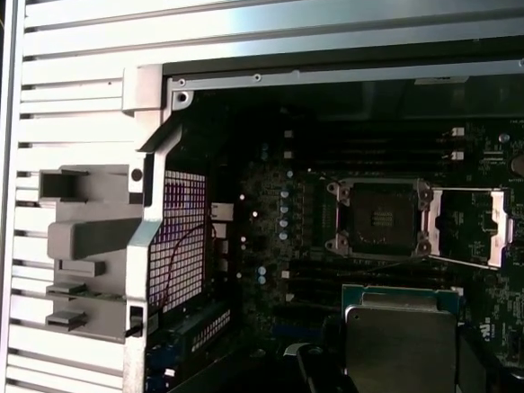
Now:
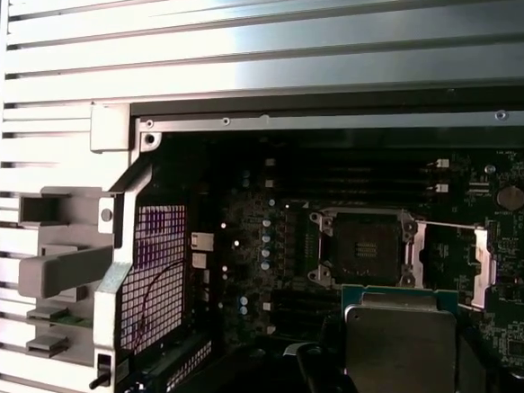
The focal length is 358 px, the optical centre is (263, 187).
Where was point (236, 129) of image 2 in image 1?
[267, 84]
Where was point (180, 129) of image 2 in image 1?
[211, 87]
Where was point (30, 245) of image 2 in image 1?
[47, 223]
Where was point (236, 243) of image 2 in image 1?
[255, 214]
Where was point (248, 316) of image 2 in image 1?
[266, 285]
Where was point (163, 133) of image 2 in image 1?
[195, 91]
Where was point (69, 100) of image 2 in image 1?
[87, 79]
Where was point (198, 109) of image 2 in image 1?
[229, 67]
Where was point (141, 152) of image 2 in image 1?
[173, 110]
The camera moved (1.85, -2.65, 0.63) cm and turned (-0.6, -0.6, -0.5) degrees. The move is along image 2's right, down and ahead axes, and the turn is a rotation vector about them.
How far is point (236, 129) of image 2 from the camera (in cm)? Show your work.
Match in image 1: (267, 84)
Lens distortion: small
Without the rotation = (267, 84) rotated by (0.6, 0.6, 0.5) degrees = (272, 80)
Parallax in y = 80 - 129 = -49 px
Pixels from centre = 80 - 187 = -107 px
Depth = (focal length * move down - pixels from centre * move ahead) / parallax = (358 * (-2.65) - (-107) * 0.63) / (-49) = (-948.7 - (-67.41)) / (-49) = -881.29 / (-49) = 18.0 cm
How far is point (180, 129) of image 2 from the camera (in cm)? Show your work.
Match in image 1: (211, 87)
Lens distortion: small
Without the rotation = (211, 87) rotated by (0.6, 0.6, 0.5) degrees = (216, 83)
Parallax in y = 83 - 129 = -46 px
Pixels from centre = 83 - 187 = -104 px
Depth = (focal length * move down - pixels from centre * move ahead) / parallax = (358 * (-2.65) - (-104) * 0.63) / (-46) = (-948.7 - (-65.52)) / (-46) = -883.18 / (-46) = 19.2 cm
